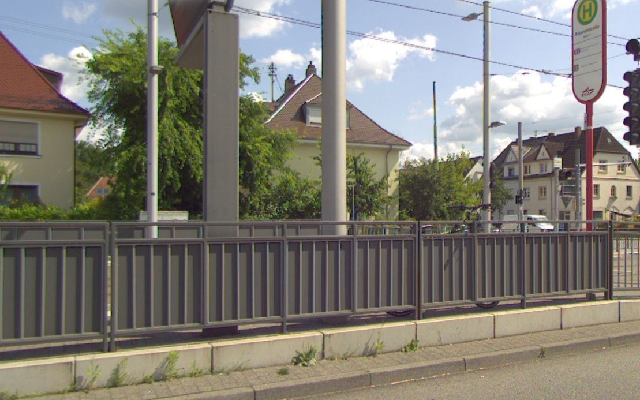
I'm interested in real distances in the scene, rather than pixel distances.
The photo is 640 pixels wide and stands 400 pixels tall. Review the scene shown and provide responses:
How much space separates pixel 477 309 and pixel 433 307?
1.68 ft

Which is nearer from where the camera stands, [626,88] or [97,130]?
[626,88]

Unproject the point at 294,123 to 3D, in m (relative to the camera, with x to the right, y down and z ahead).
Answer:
(-1.23, -3.73, 29.33)

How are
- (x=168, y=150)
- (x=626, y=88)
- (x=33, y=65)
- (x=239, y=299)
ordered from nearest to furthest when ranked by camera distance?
(x=239, y=299) → (x=626, y=88) → (x=168, y=150) → (x=33, y=65)

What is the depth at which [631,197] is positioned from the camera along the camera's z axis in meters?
70.2

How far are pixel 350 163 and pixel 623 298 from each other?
25095mm

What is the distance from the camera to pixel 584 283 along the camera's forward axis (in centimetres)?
663

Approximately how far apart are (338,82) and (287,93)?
3183 centimetres

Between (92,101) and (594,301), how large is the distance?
2756 centimetres

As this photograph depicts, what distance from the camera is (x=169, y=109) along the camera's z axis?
26.5 meters

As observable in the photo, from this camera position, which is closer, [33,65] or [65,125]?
[65,125]

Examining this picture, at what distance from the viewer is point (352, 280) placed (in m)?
5.44

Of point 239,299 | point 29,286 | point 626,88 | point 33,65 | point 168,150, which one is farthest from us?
point 33,65

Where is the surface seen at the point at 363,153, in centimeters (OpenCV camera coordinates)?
(289, -289, 3670)

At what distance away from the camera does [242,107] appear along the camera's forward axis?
28674mm

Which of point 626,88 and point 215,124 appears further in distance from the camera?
point 626,88

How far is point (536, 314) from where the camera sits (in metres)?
6.17

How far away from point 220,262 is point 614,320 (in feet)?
15.5

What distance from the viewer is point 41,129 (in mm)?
28687

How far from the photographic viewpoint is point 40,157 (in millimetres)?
28685

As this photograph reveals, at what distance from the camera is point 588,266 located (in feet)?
21.9

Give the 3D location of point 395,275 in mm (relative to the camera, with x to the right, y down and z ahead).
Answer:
(755, 717, 5570)

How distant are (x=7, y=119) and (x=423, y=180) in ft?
72.4
